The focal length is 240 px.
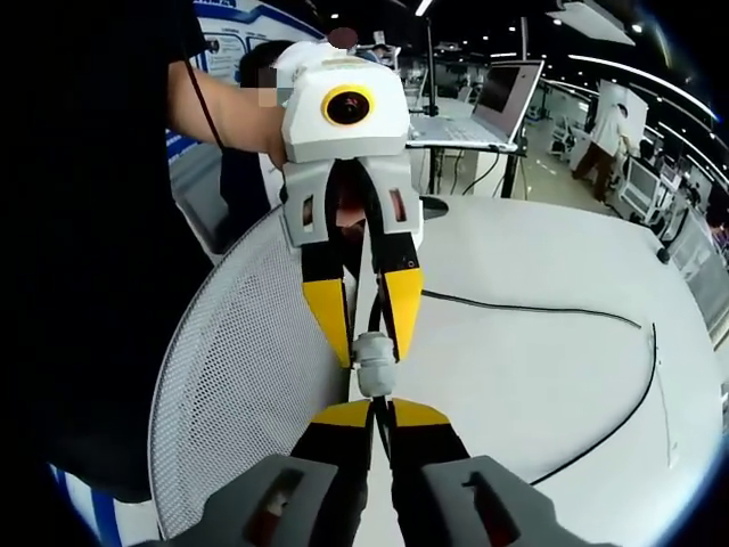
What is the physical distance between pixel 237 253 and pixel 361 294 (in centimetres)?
19.5

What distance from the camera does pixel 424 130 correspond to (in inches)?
20.34

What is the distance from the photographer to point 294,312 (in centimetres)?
27.5

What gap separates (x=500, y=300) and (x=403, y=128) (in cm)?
30.2

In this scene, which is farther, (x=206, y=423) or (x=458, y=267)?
(x=458, y=267)

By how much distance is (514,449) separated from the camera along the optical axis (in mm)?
196

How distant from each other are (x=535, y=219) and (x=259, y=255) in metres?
0.583

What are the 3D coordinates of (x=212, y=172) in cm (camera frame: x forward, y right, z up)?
(69.3, -61.0, 42.3)

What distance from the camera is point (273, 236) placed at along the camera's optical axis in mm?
261

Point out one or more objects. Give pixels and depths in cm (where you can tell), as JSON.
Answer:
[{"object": "black cable", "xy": [376, 313]}, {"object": "gland", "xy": [375, 362], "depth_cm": 11.3}]

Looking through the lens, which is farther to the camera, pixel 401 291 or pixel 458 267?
pixel 458 267

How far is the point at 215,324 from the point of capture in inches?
7.41

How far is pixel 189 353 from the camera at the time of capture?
15.5 centimetres

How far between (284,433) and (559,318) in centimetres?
41.6

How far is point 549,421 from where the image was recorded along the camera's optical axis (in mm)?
207

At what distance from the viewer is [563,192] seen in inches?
81.46

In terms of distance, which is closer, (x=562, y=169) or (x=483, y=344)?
(x=483, y=344)

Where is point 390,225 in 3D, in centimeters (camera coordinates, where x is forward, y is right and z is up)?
(13.5, 0.9, 3.4)
